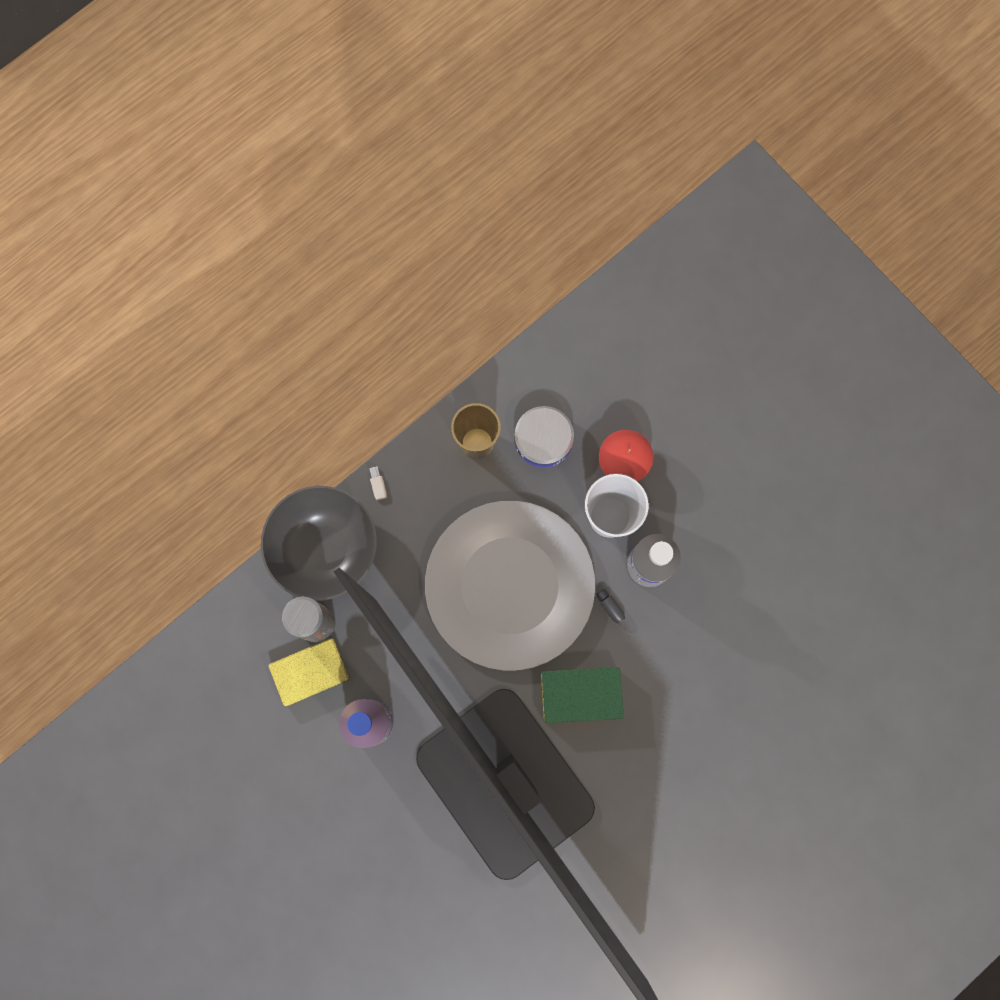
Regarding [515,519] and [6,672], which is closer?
[515,519]

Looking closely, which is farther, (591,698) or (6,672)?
(6,672)

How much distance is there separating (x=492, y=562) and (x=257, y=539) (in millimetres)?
1067

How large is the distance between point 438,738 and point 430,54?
1.825m

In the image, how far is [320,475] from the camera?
104.25 inches

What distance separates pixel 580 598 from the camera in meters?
1.676

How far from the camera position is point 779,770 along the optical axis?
1.649 m

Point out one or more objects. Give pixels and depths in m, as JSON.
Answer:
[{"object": "bottle", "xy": [653, 561], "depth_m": 1.558}, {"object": "can", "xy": [308, 619], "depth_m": 1.551}]

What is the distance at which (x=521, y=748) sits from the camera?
5.394ft

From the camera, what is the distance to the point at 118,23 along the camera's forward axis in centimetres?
283.8

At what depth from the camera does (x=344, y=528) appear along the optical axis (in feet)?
5.582

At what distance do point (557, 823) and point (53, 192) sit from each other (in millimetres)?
1972

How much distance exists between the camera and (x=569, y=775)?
1638mm

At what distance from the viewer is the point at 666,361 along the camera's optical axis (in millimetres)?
1751

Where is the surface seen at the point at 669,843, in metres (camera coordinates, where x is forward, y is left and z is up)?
(1.632, -0.233, -0.472)

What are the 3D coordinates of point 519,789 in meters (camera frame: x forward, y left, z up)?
(1.372, -0.023, -0.335)

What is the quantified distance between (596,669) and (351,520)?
40.5cm

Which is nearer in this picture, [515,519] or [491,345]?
[515,519]
